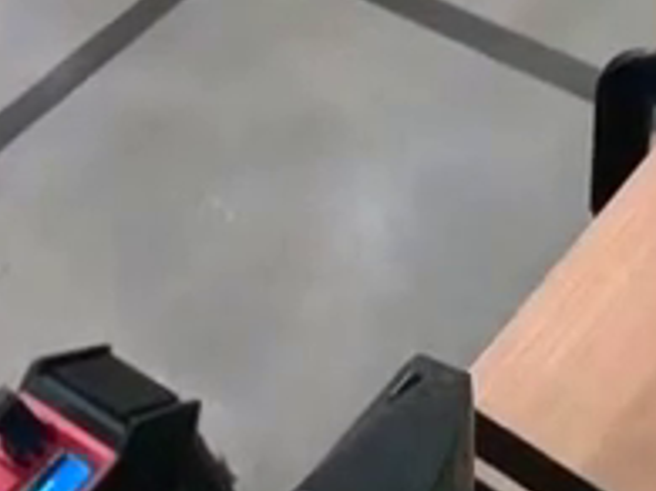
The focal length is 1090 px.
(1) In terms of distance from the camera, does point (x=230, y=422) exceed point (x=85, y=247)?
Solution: No
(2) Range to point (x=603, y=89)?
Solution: About 0.57 metres
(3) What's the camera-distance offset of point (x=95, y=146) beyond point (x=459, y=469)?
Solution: About 1.75 metres
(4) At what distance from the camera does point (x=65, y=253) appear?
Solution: About 1.72 metres
